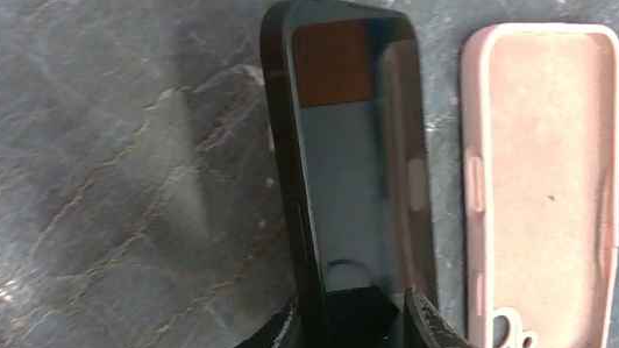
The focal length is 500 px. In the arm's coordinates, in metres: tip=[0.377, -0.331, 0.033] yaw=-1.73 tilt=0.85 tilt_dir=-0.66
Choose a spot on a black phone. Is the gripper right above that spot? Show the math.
Black phone: at (335, 43)
Where the gripper would land: (356, 305)
Error right in the picture ≈ -0.012 m
Error up in the picture ≈ 0.071 m
Picture right, in the arm's axes = (cos(yaw), sin(yaw)) = (cos(-1.73), sin(-1.73)) = (-0.159, -0.987)
Picture up, in the arm's axes = (-sin(yaw), cos(yaw)) = (0.987, -0.159)
Move = error right × picture right + error up × picture up = -0.012 × (-0.159, -0.987) + 0.071 × (0.987, -0.159) = (0.072, 0.001) m
Target = tip + move = (0.377, -0.331) + (0.072, 0.001) = (0.449, -0.330) m
Length of the move = √(0.072² + 0.001²) = 0.072 m
Lined up (within 0.02 m)? 0.072 ≥ 0.02, so no
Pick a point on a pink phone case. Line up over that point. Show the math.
Pink phone case: at (541, 69)
Where the gripper would land: (356, 305)
Error right in the picture ≈ 0.088 m
Error up in the picture ≈ 0.077 m
Picture right, in the arm's axes = (cos(yaw), sin(yaw)) = (cos(-1.73), sin(-1.73)) = (-0.159, -0.987)
Picture up, in the arm's axes = (-sin(yaw), cos(yaw)) = (0.987, -0.159)
Move = error right × picture right + error up × picture up = 0.088 × (-0.159, -0.987) + 0.077 × (0.987, -0.159) = (0.062, -0.099) m
Target = tip + move = (0.377, -0.331) + (0.062, -0.099) = (0.439, -0.430) m
Length of the move = √(0.062² + (-0.099)²) = 0.117 m
Lined up before the move (within 0.02 m)? 0.117 ≥ 0.02, so no
